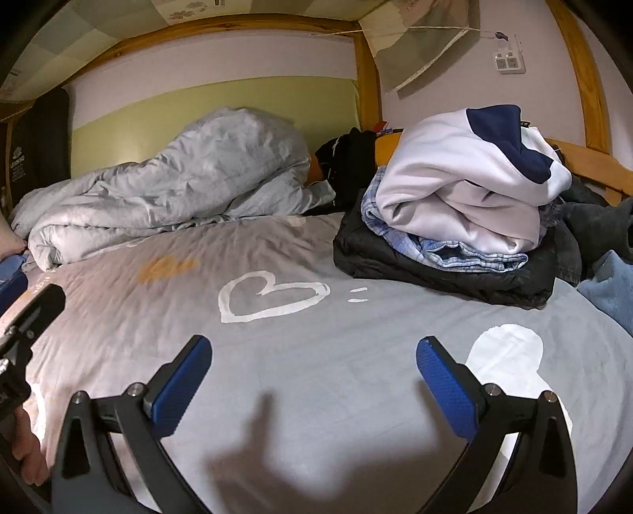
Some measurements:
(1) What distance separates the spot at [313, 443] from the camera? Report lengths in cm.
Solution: 11.5
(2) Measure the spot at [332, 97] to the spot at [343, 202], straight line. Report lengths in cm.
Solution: 68.3
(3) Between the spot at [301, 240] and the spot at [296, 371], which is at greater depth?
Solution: spot at [301, 240]
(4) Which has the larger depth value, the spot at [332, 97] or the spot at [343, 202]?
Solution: spot at [332, 97]
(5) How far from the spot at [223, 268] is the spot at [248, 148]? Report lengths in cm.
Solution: 37.3
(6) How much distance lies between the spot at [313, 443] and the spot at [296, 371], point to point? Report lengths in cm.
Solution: 6.4
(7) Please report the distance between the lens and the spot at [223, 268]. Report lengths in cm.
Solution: 36.3
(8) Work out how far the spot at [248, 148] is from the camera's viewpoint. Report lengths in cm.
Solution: 56.5
